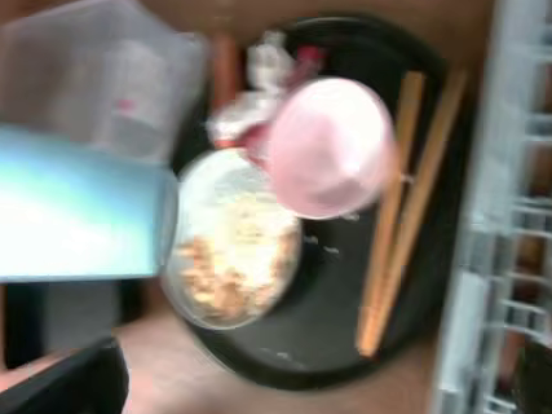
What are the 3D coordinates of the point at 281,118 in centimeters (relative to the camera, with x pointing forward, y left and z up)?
(39.0, -0.6, 8.2)

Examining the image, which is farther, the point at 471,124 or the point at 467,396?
the point at 471,124

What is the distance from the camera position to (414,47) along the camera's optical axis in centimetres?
35.4

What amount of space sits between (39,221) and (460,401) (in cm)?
24.4

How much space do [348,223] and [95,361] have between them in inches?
12.27

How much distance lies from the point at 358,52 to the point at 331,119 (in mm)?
73

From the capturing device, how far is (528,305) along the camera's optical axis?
268mm

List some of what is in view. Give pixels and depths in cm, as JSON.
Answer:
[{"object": "cup", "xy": [52, 202], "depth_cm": 22.4}]

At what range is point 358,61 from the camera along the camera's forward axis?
40.0 cm

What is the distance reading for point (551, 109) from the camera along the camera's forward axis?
284mm

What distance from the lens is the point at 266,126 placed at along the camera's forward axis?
0.42 m

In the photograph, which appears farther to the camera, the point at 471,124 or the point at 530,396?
the point at 471,124

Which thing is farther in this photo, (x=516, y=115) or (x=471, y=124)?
(x=471, y=124)

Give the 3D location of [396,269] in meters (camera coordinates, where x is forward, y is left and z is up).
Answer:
(0.340, -0.100, -0.052)

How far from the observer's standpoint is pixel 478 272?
23.0 cm

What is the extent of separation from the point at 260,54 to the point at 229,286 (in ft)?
0.80

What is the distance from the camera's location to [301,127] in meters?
0.40

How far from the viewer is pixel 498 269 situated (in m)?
0.25
